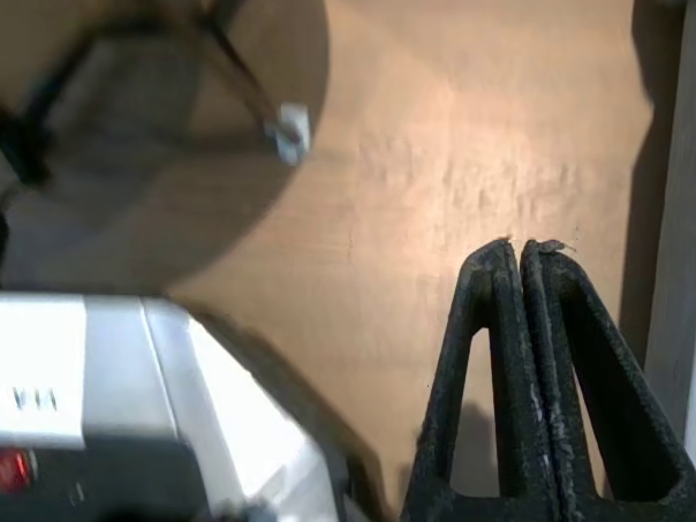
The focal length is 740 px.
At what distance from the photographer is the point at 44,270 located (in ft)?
2.983

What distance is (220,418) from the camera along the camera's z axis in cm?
56.2

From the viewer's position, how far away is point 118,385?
1.886ft

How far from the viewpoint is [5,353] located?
59.3 cm

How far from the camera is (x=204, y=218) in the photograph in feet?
2.893

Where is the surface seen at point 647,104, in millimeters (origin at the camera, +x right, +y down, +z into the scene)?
(335, -176, 802)

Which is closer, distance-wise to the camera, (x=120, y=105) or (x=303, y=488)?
(x=303, y=488)

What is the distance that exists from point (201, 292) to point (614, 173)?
48.6cm

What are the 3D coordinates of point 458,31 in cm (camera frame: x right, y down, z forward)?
(13.0, -26.7, 86.2)

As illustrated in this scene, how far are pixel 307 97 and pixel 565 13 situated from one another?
1.032ft

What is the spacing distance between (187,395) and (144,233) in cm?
37.0

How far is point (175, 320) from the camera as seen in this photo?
57.3cm

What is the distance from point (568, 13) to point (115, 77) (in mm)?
542

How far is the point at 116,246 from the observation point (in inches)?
35.28

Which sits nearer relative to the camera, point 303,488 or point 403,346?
point 303,488

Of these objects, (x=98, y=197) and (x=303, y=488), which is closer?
(x=303, y=488)

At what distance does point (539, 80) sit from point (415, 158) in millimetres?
168

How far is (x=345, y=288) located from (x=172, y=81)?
32.9 centimetres

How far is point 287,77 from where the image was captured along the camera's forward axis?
891 mm

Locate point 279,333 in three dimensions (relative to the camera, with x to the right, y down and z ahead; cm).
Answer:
(-7.5, 8.2, 84.4)

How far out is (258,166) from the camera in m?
0.880
